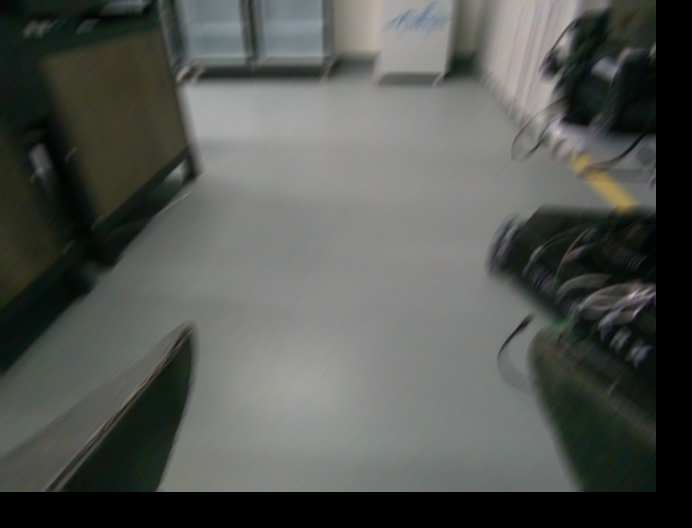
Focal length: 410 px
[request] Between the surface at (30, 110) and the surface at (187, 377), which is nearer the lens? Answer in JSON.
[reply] {"answer": "surface at (187, 377)"}
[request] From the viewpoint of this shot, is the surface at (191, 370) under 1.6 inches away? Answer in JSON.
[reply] {"answer": false}
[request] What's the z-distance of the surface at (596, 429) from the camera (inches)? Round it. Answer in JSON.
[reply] {"answer_in": 3}
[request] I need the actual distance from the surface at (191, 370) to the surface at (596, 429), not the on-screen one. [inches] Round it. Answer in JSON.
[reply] {"answer_in": 3}
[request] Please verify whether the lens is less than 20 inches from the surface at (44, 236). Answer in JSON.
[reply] {"answer": false}
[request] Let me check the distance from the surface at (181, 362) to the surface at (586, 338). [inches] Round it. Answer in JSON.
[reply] {"answer_in": 36}
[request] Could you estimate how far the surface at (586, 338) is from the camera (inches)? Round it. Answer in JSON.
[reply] {"answer_in": 32}
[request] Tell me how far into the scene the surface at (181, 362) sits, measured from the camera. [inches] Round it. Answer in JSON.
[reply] {"answer_in": 4}
